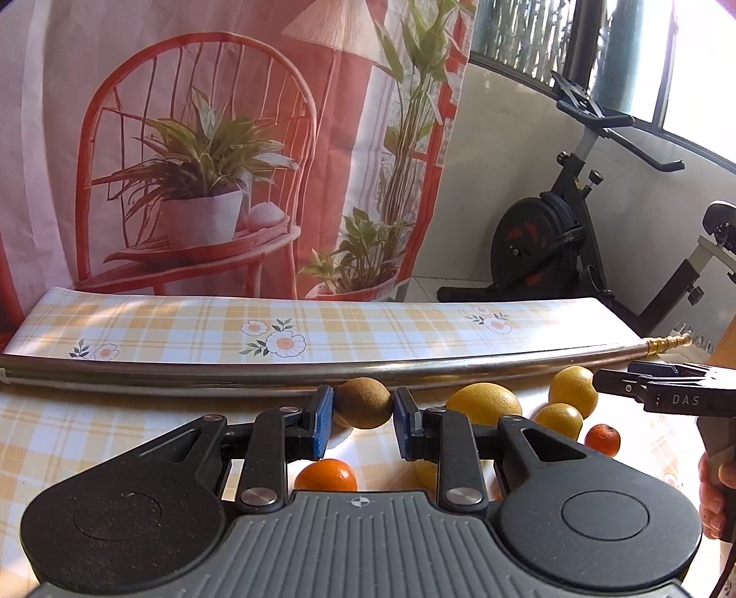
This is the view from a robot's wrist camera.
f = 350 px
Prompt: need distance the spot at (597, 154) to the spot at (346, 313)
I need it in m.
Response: 1.312 meters

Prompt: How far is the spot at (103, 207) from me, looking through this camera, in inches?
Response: 14.0 inches

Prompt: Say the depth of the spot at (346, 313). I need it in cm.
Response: 39.6 centimeters

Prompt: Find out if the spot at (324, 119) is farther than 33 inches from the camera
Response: no

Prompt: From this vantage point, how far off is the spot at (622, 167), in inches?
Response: 39.8 inches

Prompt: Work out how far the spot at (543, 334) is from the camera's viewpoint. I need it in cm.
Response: 43.3 centimeters

